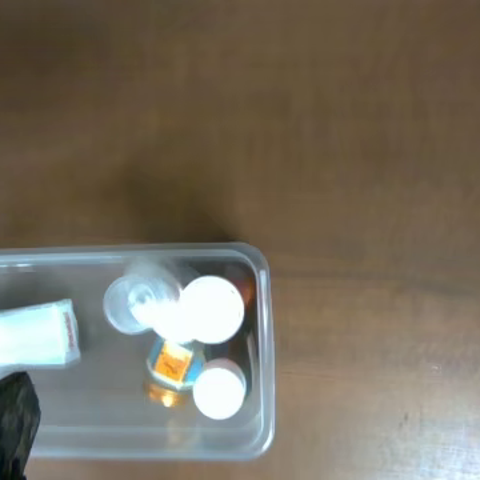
Quick check: the white cap at x=220, y=380 wider than 0.02 metres?
(A) No
(B) Yes
(B)
